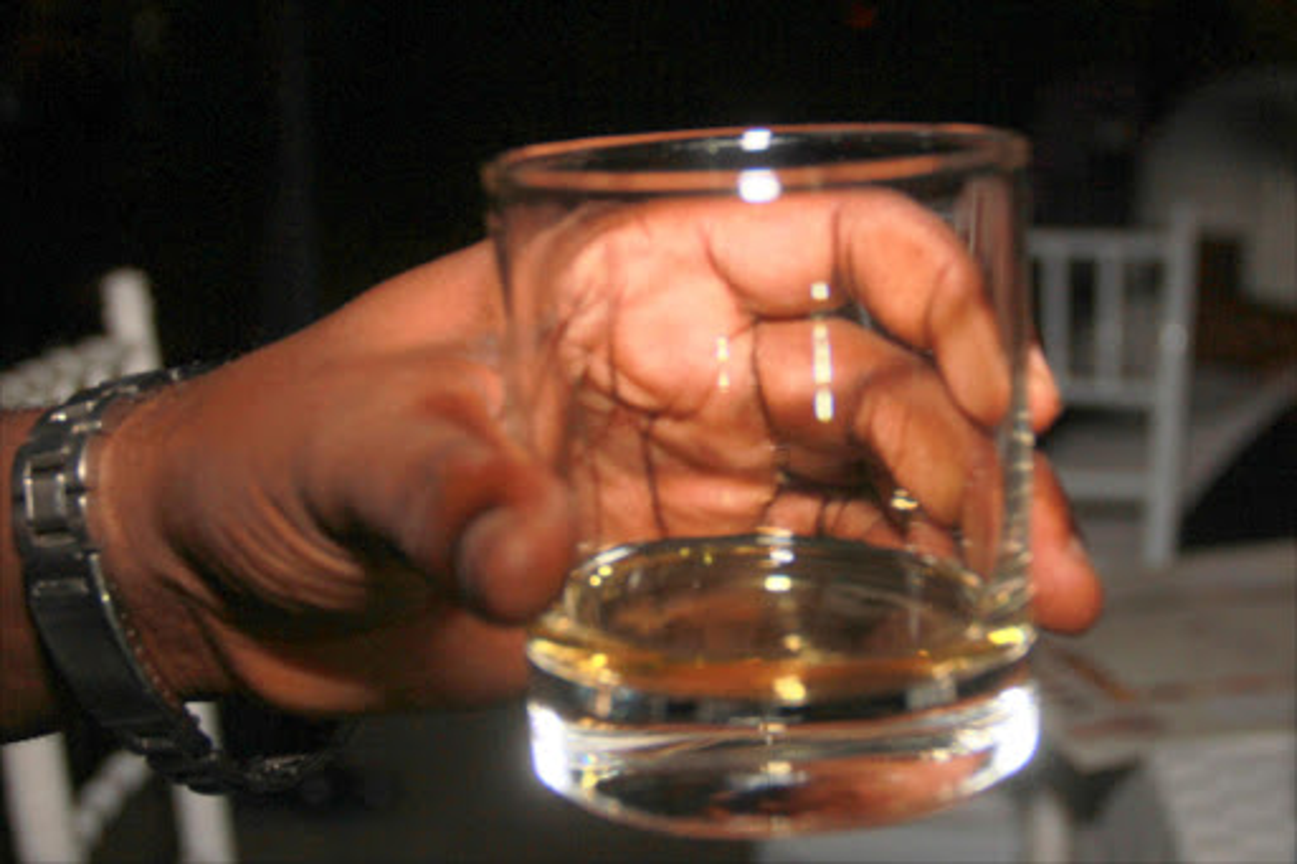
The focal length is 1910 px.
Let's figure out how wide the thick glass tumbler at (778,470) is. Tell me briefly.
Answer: 66 millimetres wide.
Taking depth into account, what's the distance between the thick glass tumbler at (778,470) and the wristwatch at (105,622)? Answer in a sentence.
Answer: They're about 129 millimetres apart.
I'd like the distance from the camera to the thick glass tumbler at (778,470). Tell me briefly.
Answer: About 276 millimetres from the camera.
